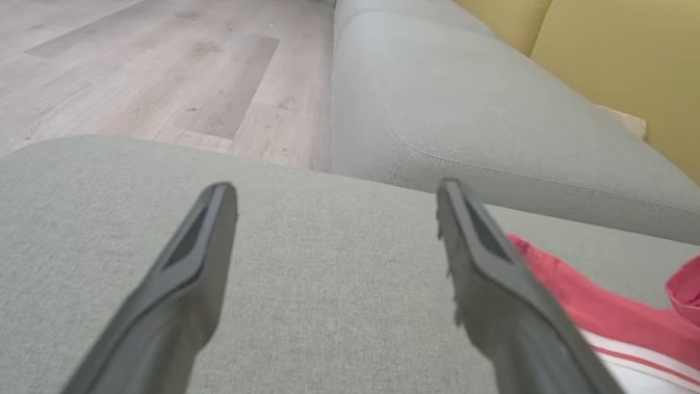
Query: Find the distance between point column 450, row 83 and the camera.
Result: ~920 millimetres
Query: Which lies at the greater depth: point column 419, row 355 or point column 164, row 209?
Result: Point column 164, row 209
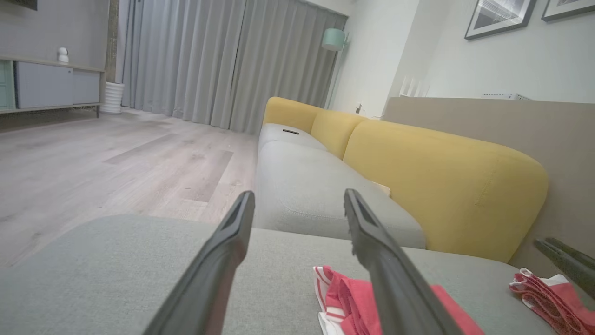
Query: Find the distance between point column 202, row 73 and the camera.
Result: ~3329 millimetres
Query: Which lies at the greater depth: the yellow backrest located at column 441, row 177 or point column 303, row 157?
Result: Point column 303, row 157
